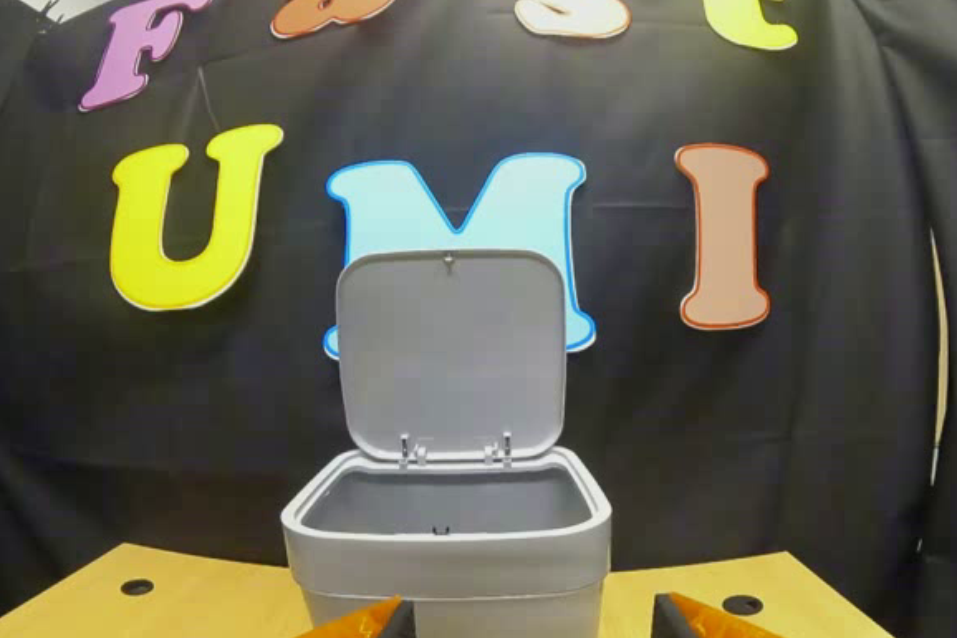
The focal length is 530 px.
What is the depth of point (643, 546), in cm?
74.3
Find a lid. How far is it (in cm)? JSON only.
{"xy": [449, 312], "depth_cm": 42.4}
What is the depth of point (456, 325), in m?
0.428
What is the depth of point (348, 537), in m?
0.258
